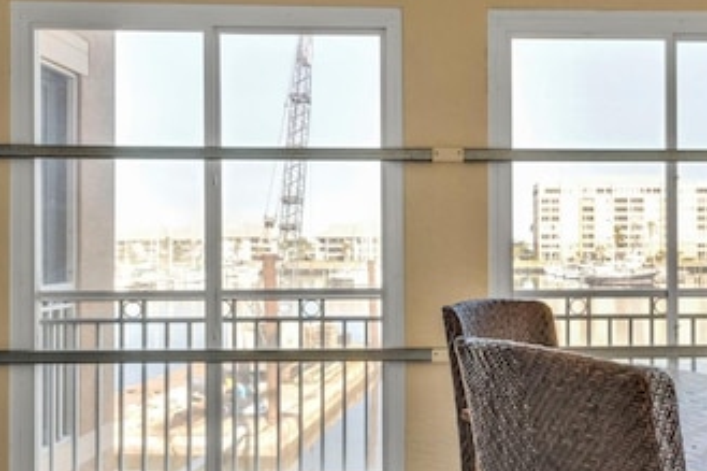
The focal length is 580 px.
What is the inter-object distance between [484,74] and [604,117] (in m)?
0.66

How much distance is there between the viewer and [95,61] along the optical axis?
126 inches

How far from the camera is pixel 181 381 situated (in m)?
3.17

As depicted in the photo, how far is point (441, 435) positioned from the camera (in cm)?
283

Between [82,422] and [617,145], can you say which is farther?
[82,422]

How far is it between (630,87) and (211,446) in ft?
9.11

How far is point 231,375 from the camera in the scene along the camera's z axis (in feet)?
10.2

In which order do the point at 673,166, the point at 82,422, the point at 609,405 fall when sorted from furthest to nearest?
the point at 82,422 → the point at 673,166 → the point at 609,405

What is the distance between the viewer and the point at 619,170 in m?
2.76

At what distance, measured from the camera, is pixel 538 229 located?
2826 millimetres

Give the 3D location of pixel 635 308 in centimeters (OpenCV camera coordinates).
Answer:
(146, 38, 278)

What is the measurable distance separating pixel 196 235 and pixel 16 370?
1050 millimetres

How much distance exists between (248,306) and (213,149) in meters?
0.80

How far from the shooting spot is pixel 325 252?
302 centimetres

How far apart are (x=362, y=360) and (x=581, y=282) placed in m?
1.17

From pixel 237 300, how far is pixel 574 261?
172 cm

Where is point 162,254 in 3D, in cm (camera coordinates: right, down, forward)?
(-91, 10, 313)

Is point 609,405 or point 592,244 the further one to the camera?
point 592,244

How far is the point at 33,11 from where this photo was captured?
126 inches

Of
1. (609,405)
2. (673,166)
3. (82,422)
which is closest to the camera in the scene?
(609,405)

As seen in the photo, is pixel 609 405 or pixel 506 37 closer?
pixel 609 405

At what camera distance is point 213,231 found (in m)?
3.07

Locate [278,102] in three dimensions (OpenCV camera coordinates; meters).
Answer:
(-0.35, -0.67, 3.06)
